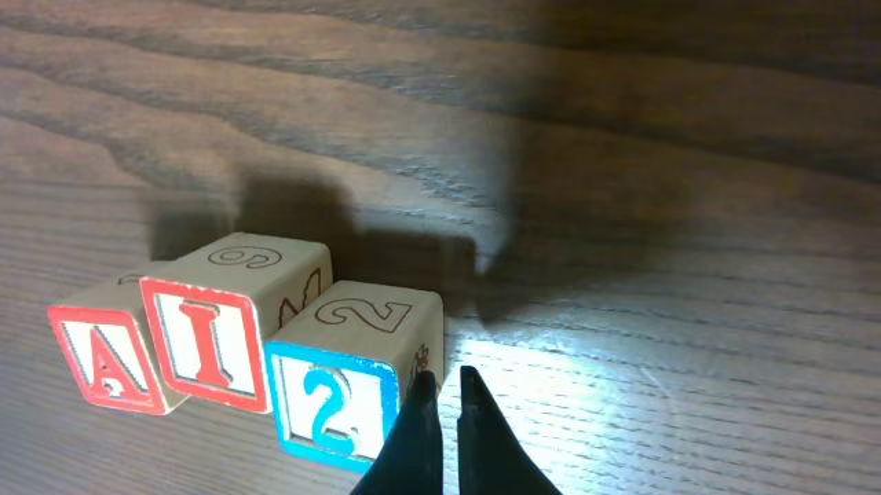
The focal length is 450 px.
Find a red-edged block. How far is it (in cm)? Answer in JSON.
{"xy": [99, 318], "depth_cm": 10.2}
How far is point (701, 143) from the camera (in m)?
0.08
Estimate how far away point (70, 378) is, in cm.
17.0
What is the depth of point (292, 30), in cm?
9.8
